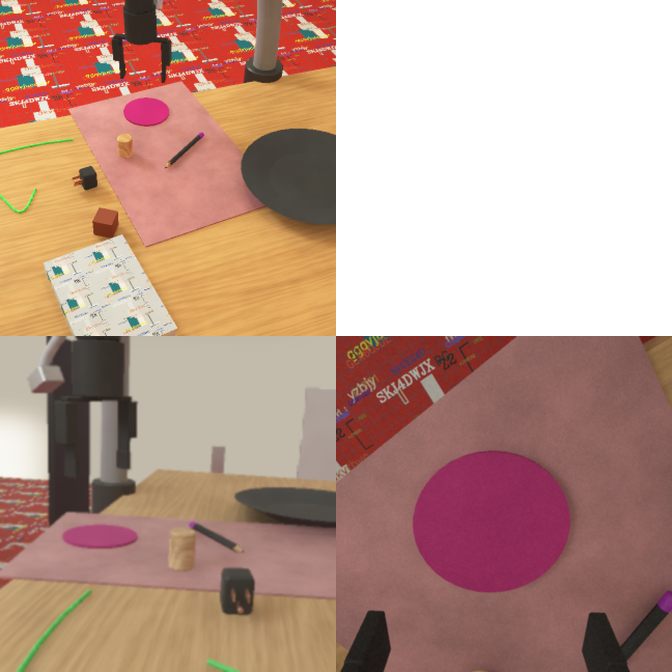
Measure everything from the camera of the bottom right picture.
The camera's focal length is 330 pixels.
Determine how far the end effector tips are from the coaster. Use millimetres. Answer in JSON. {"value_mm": 85}
